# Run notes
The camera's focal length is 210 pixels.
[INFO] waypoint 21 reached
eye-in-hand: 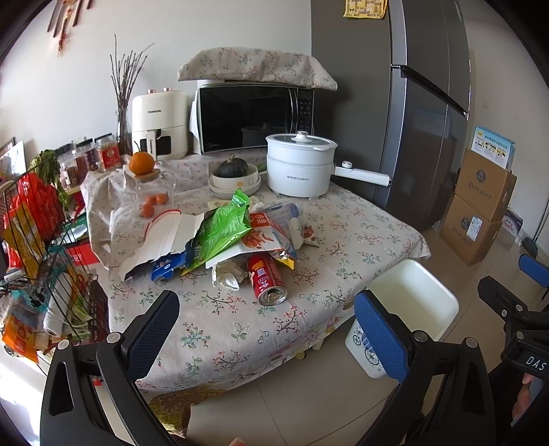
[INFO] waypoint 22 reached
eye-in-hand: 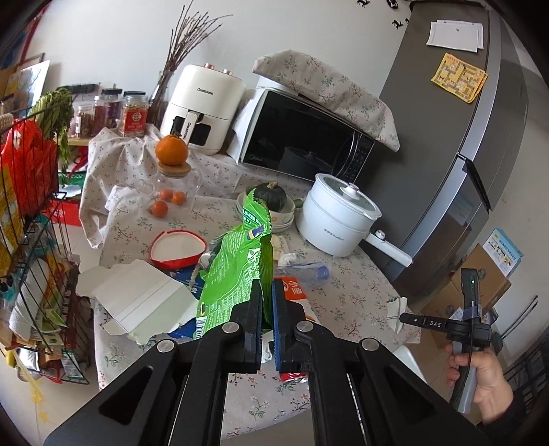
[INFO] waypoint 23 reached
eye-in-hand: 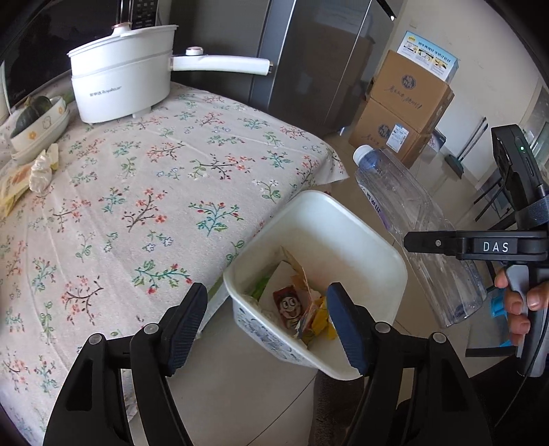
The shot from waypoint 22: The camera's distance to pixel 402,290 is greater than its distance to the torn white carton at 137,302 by 59.2 centimetres.
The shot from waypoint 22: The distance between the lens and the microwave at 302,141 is 62.7 centimetres.
